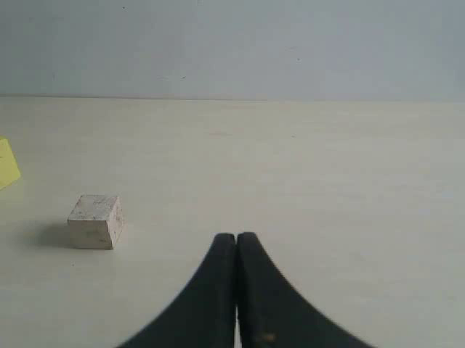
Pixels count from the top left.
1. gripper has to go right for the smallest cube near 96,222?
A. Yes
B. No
B. No
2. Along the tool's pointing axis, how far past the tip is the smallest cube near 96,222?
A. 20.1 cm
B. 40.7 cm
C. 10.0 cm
A. 20.1 cm
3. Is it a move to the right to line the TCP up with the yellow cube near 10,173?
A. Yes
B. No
B. No
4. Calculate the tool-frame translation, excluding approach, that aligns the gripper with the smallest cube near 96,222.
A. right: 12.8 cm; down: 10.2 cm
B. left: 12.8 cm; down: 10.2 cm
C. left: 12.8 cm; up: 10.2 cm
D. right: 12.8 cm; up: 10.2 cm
B. left: 12.8 cm; down: 10.2 cm
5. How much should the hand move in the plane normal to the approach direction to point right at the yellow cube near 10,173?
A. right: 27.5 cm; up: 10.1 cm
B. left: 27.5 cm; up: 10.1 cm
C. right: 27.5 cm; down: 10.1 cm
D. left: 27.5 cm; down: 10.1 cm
D. left: 27.5 cm; down: 10.1 cm
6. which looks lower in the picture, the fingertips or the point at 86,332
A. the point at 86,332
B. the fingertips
A. the point at 86,332
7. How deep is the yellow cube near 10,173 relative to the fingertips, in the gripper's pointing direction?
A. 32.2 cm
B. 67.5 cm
A. 32.2 cm
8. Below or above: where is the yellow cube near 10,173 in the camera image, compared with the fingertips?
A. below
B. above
B. above
